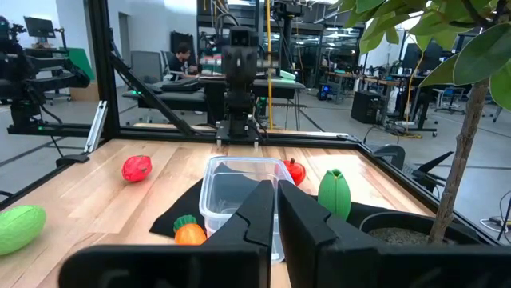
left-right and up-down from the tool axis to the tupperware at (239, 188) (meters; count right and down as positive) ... [-0.036, 0.167]
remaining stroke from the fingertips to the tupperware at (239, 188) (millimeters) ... 292
